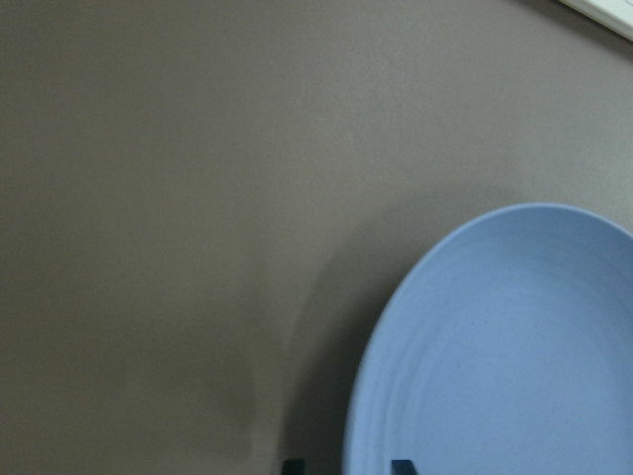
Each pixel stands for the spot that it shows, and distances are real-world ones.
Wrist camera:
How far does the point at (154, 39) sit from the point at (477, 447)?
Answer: 226 mm
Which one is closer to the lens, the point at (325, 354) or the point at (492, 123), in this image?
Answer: the point at (325, 354)
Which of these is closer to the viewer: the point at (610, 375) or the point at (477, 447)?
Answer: the point at (477, 447)
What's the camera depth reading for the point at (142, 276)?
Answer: 174 mm
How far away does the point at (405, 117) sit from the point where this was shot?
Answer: 232 mm
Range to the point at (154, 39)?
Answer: 194 mm
